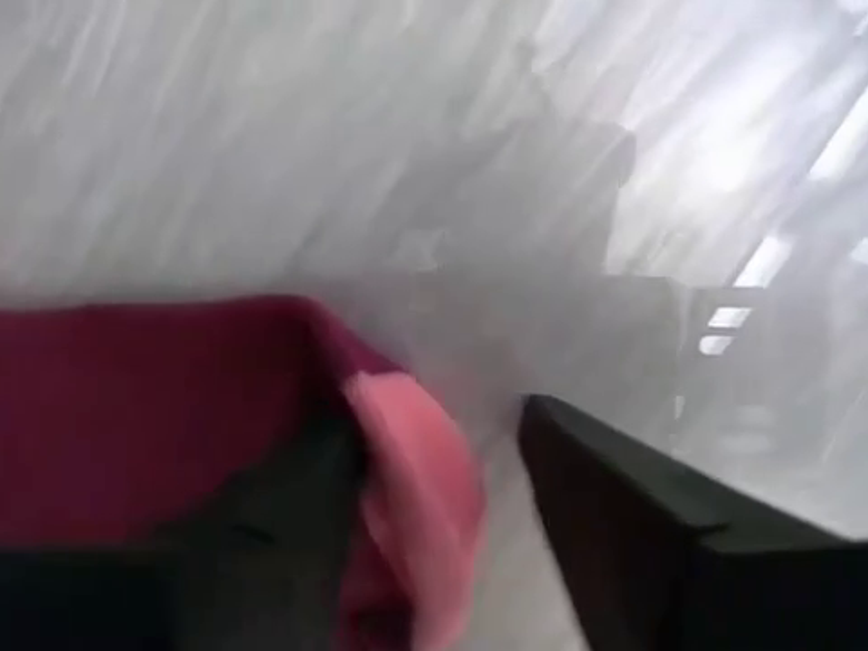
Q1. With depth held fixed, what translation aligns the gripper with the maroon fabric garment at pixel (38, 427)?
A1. 7.9 cm to the left / 0.3 cm down

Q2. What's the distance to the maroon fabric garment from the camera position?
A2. roughly 11.5 cm

